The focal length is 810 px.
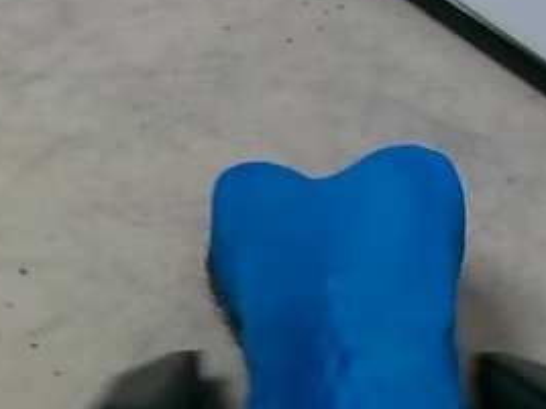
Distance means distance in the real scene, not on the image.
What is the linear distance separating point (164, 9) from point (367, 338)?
0.347 feet

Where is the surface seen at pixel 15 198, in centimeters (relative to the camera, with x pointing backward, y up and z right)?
(-13.4, 0.1, -4.3)

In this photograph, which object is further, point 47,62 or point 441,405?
point 47,62

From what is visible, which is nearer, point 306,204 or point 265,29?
point 306,204

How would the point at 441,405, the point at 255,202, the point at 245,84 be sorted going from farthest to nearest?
the point at 245,84, the point at 255,202, the point at 441,405

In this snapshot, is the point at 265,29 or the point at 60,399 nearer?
the point at 60,399

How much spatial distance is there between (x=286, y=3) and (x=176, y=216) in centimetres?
6.5

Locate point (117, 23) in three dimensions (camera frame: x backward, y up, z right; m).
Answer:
(-0.168, 0.037, -0.032)

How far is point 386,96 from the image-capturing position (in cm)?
15.9

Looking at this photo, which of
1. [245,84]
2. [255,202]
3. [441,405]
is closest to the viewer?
[441,405]

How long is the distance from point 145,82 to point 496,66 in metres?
0.07

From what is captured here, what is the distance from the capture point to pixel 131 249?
0.13m

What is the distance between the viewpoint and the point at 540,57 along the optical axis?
0.16m

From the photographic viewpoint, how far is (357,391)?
0.08 m

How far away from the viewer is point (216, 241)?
0.11m

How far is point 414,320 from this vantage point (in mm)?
91

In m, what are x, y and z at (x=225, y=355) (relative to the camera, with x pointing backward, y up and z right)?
(-0.116, -0.022, -0.007)

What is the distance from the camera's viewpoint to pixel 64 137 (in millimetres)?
145

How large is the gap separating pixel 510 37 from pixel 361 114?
0.04 m

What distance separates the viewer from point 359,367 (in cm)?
8.5

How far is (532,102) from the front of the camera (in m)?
0.16
